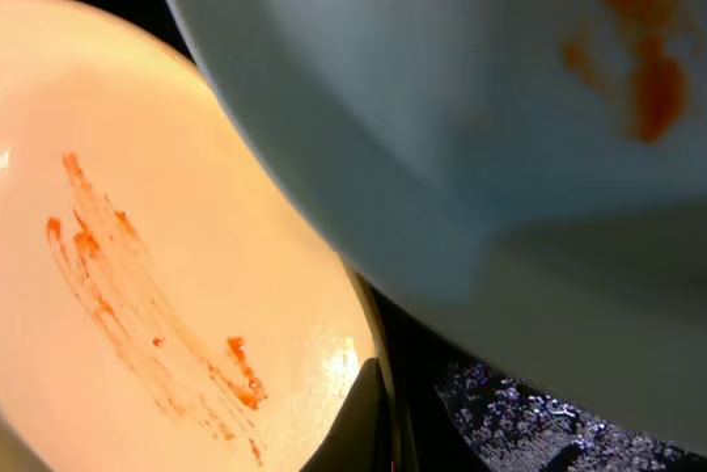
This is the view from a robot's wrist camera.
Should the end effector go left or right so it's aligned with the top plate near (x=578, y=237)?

Right.

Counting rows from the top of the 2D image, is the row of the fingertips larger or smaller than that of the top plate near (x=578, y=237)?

Larger.

